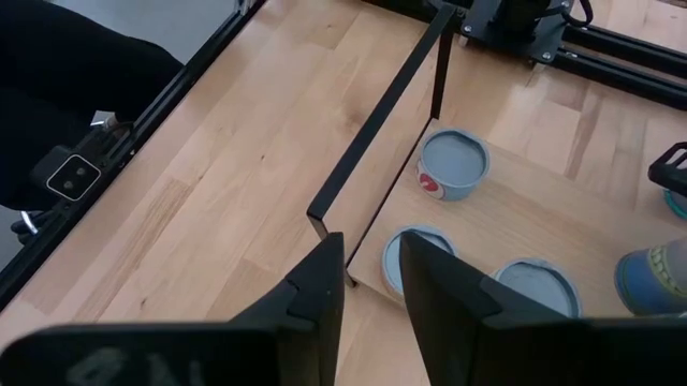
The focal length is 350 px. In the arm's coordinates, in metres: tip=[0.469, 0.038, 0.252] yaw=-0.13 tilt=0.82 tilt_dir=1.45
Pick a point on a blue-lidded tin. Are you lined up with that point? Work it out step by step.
Blue-lidded tin: at (454, 153)
Where the gripper would land if it went straight down: (356, 327)
Gap right in the image ~ 0.096 m
Gap up in the image ~ 0.151 m
Image right, in the arm's axes = (cos(yaw), sin(yaw)) = (cos(-0.13), sin(-0.13)) = (0.992, -0.130)
Image up, in the arm's axes = (-sin(yaw), cos(yaw)) = (0.130, 0.992)
Move = gap right * image right + gap up * image up = 0.096 * (0.992, -0.130) + 0.151 * (0.130, 0.992) = (0.115, 0.137) m
Target = tip + move = (0.469, 0.038) + (0.115, 0.137) = (0.584, 0.175) m
Length of the move = sqrt(0.115**2 + 0.137**2) = 0.179 m
Lined up (within 0.02 m)? 0.179 >= 0.02, so no
